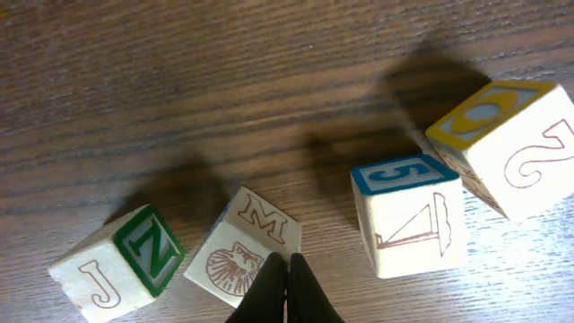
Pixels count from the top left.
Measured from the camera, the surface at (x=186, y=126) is 0.117 metres away.
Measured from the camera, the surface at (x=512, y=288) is 0.128 metres away.
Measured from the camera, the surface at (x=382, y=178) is 0.098 metres away.
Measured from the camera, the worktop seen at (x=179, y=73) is 0.112 metres away.
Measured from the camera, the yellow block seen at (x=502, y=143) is 0.081 metres away.
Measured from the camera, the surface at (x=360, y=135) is 0.114 metres away.
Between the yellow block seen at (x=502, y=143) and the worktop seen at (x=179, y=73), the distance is 0.110 metres.
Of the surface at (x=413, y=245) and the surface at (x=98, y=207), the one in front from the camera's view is the surface at (x=413, y=245).
